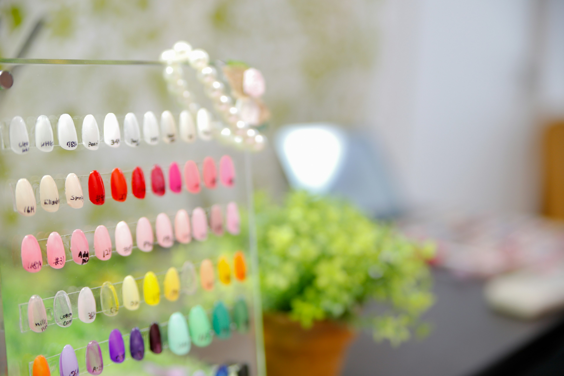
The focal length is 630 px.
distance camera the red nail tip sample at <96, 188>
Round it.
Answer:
42 cm.
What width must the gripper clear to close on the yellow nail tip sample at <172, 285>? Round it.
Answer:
1 cm.
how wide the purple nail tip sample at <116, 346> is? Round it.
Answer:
1 cm.
